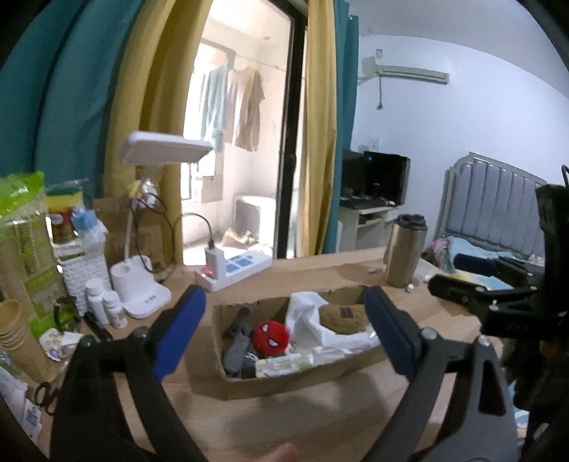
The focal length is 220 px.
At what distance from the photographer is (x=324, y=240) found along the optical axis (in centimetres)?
127.8

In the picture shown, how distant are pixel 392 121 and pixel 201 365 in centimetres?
239.7

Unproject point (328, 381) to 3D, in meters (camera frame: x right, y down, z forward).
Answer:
(0.061, 0.203, 0.236)

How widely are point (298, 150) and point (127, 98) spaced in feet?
3.50

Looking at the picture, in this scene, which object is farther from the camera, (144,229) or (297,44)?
(297,44)

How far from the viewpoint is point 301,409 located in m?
0.19

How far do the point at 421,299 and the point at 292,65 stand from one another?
1397 millimetres

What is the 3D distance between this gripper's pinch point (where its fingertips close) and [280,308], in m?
0.20

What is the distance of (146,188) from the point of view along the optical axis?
1.331ft

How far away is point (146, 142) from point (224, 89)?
1489mm

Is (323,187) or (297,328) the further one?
(323,187)

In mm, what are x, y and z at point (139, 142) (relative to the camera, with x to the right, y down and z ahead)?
(-146, -89, 174)

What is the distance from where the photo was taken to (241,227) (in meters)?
2.63

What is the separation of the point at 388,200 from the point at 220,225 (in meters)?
1.92

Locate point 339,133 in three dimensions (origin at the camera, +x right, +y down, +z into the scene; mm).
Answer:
(322, -546, 1129)

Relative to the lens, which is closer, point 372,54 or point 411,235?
point 411,235

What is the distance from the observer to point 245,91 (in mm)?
1513

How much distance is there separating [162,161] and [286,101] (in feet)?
3.85

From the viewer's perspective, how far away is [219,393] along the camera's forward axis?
20.7 cm

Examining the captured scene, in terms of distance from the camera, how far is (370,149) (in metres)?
1.94

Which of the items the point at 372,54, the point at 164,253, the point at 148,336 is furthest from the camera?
the point at 372,54

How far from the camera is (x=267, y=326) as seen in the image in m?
0.26

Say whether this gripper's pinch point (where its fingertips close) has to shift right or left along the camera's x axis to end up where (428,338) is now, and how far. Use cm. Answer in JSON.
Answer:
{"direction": "right", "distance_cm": 6.0}

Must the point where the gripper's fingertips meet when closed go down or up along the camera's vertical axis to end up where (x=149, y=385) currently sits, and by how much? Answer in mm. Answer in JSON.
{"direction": "down", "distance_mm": 17}

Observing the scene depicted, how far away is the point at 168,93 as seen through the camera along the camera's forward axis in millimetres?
433

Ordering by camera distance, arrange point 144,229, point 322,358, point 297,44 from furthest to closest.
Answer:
point 297,44 → point 144,229 → point 322,358

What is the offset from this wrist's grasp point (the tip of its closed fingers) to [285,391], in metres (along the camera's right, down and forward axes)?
(0.003, 0.167, 0.086)
